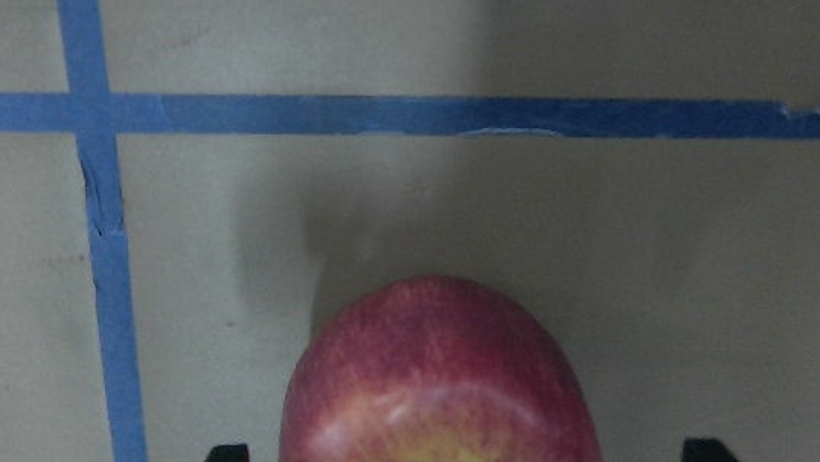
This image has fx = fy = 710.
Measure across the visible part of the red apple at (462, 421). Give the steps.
Actual size ≈ 6.6 cm
Opposite edges: (282, 421), (590, 421)
Size in the image = 590 − 282 = 308 px
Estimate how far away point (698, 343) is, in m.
0.20
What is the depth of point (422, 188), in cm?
18.1
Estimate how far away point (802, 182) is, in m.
0.18
